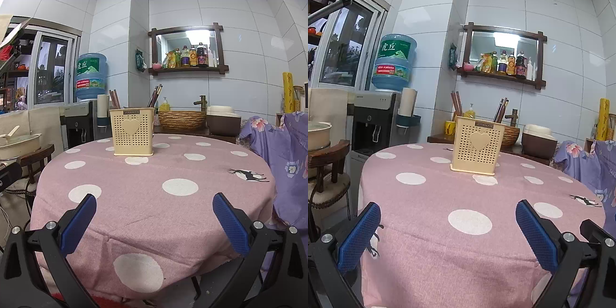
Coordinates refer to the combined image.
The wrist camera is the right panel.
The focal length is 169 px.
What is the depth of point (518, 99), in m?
1.282
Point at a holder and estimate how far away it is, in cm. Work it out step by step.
Position in the image: (476, 145)
Endpoints: (454, 143), (499, 149)
Size in pixels = sqrt((499 - 454)**2 + (149 - 143)**2) = 45 px
Actual size ~ 13.2 cm
Depth = focal length * actual size / size in pixels = 169 * 13.2 / 45 = 49.6 cm
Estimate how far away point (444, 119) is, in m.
1.337
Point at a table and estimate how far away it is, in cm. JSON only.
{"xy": [475, 244], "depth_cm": 19.6}
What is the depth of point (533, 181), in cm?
47.3
